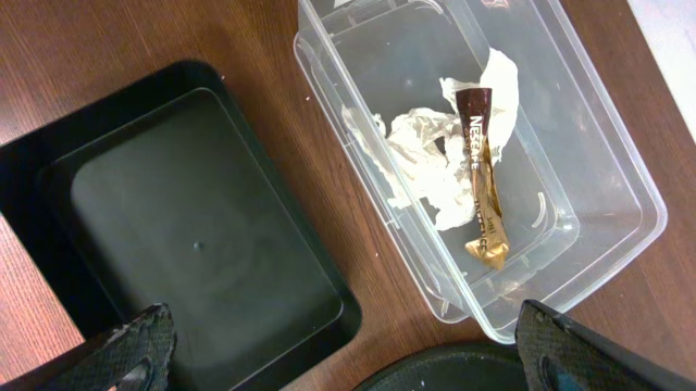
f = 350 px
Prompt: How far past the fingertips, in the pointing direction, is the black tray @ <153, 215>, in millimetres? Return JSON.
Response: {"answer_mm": 199}

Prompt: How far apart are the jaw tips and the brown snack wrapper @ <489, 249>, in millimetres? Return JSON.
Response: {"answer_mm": 280}

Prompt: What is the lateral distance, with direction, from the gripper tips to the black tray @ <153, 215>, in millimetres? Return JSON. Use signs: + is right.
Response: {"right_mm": -172}

